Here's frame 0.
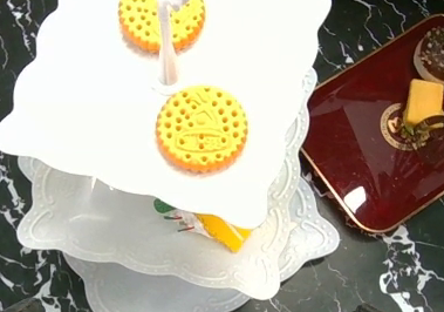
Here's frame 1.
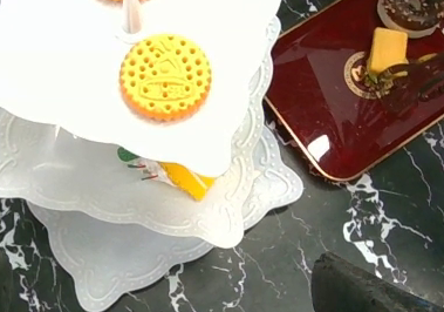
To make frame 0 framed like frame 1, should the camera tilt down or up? down
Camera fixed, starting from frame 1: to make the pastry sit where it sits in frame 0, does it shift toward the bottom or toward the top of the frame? toward the bottom
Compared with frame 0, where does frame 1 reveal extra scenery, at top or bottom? bottom
